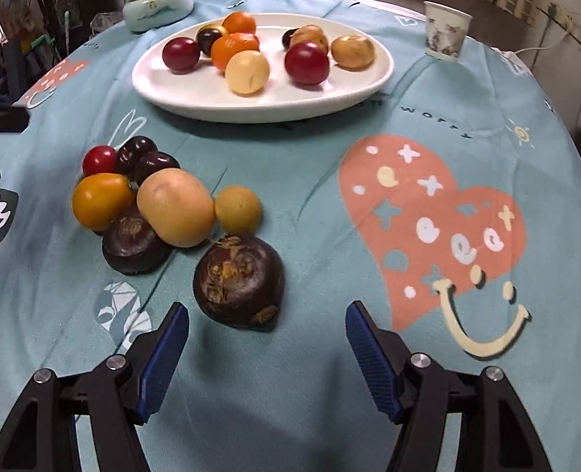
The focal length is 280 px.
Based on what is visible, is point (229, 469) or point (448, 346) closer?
point (229, 469)

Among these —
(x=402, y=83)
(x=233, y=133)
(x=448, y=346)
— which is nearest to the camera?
(x=448, y=346)

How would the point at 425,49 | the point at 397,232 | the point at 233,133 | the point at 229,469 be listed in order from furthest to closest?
the point at 425,49 > the point at 233,133 > the point at 397,232 > the point at 229,469

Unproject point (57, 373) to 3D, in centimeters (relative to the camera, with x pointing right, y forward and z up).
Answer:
(-13.8, 10.5, -8.4)

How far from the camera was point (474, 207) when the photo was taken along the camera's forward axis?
0.165 metres

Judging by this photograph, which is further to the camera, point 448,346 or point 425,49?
point 425,49

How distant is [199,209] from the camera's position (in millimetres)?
133

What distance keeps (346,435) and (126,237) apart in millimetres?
154

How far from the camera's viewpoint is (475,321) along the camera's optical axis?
130 millimetres

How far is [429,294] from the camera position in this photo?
13.9 centimetres

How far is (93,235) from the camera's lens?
0.499ft

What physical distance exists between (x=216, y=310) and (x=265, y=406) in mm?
53

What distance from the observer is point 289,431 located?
107 millimetres

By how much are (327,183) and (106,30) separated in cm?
60.8

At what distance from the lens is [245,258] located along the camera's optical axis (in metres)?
0.124

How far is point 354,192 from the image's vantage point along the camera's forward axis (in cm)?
16.7

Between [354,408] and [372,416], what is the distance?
0.011 metres

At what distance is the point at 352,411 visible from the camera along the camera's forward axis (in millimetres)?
112

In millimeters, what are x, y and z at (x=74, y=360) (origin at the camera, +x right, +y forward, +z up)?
(-124, 112, -74)

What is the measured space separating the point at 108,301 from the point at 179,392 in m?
0.068

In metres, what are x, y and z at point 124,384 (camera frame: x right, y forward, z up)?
(-0.049, 0.063, -0.045)

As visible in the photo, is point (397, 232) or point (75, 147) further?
point (75, 147)

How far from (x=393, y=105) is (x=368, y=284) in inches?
6.67
